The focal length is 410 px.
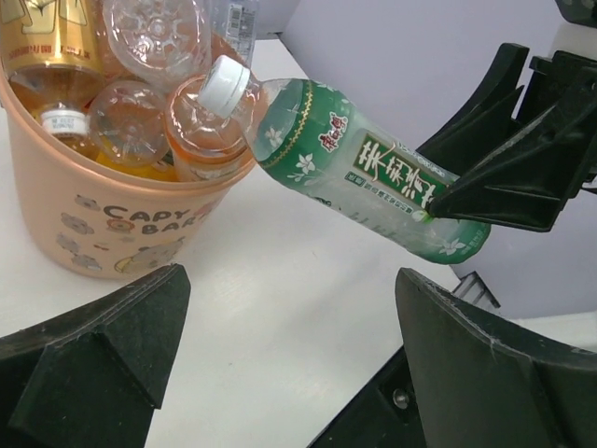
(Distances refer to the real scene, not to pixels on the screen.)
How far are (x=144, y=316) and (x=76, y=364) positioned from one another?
32 millimetres

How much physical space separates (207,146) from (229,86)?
0.221ft

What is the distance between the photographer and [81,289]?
0.480m

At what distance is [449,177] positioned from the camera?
0.883 feet

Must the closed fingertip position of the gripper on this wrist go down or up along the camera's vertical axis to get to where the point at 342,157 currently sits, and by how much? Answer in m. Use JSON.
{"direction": "up", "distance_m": 0.055}

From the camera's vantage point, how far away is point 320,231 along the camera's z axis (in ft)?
2.363

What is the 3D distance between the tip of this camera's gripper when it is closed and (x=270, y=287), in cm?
47.3

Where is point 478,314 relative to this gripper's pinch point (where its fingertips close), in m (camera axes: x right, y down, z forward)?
(0.046, 0.003, -0.054)

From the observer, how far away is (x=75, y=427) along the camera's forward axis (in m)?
0.078

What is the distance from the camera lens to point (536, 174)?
251 millimetres

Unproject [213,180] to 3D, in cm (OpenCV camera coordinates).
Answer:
(-7.1, -3.6, 34.1)

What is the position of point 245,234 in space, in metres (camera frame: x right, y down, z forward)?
(-0.082, 0.017, 0.637)

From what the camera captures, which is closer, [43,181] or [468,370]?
[468,370]

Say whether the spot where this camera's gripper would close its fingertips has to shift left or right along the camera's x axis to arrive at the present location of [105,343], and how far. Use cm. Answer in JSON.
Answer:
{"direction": "left", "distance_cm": 4.0}

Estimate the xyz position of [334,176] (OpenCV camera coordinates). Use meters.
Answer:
(0.021, -0.027, 0.232)

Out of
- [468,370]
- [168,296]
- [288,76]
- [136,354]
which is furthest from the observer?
[288,76]

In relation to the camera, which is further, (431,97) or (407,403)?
(431,97)

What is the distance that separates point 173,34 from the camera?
30.6cm

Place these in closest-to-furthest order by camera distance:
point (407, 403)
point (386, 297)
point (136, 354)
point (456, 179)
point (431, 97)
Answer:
point (136, 354) < point (456, 179) < point (407, 403) < point (386, 297) < point (431, 97)

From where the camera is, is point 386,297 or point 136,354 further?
point 386,297

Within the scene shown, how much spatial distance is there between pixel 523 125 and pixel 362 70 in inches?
26.63

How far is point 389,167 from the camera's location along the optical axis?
0.796ft

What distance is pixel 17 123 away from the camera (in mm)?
298

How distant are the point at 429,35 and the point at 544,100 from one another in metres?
0.611

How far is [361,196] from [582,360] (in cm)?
18.5

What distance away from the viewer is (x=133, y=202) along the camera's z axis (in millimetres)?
335

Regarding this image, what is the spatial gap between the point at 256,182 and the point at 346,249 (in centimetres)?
20.0
